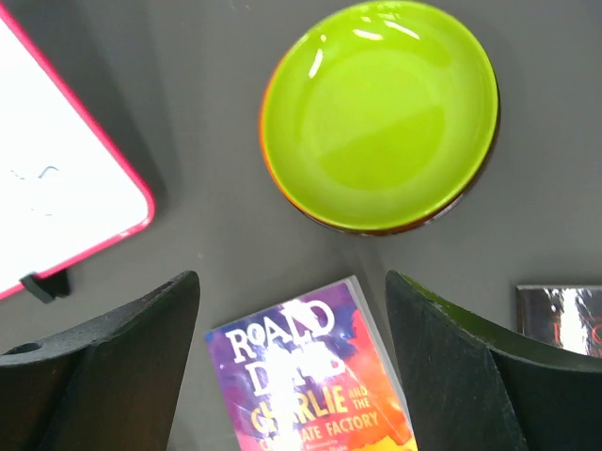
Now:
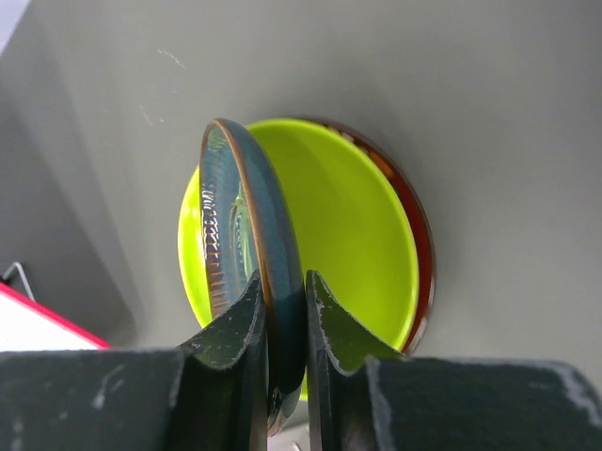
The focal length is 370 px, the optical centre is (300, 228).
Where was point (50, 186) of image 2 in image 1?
[92, 60]
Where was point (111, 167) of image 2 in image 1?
[180, 46]
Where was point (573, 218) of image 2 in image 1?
[596, 103]
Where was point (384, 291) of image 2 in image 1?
[458, 141]
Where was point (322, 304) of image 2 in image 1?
on the gripper
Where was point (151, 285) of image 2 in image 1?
[201, 156]
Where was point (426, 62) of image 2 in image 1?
out of view
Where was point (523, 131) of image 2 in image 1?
[568, 43]
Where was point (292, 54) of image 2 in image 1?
out of view
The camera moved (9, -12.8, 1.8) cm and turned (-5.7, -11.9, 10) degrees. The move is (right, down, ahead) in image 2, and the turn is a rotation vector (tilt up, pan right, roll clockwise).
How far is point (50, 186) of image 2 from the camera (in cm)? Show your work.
Match in image 1: (92, 60)
Lens distortion: small
Without the rotation = (92, 60) rotated by (5.7, 11.9, -10) degrees = (150, 63)
Parallax in y = 63 - 186 = -123 px
Pixels from centre = 63 - 228 = -165 px
Depth = (focal length * move down - pixels from centre * move ahead) / parallax = (370 * (-12.8) - (-165) * 1.8) / (-123) = (-4736 - (-297)) / (-123) = -4439 / (-123) = 36.1 cm
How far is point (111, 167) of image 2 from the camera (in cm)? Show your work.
Match in image 1: (180, 46)
Lens distortion: small
Without the rotation = (180, 46) rotated by (5.7, 11.9, -10) degrees = (224, 27)
Parallax in y = 27 - 167 = -140 px
Pixels from centre = 27 - 228 = -201 px
Depth = (focal length * move down - pixels from centre * move ahead) / parallax = (370 * (-12.8) - (-201) * 1.8) / (-140) = (-4736 - (-361.8)) / (-140) = -4374.2 / (-140) = 31.2 cm
